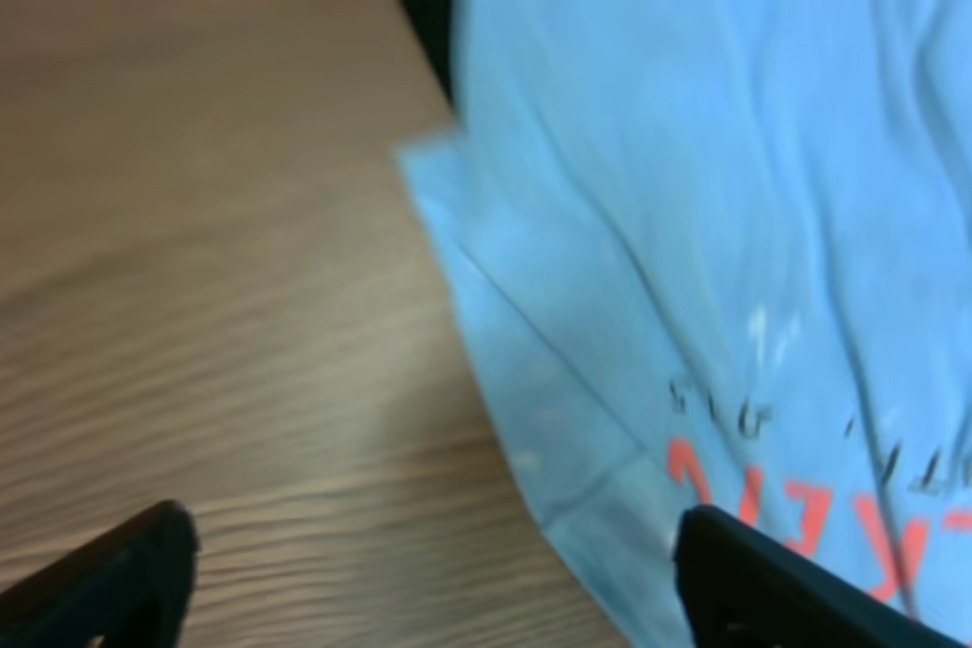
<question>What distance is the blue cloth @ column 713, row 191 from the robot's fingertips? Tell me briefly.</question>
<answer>approx 0.201 metres</answer>
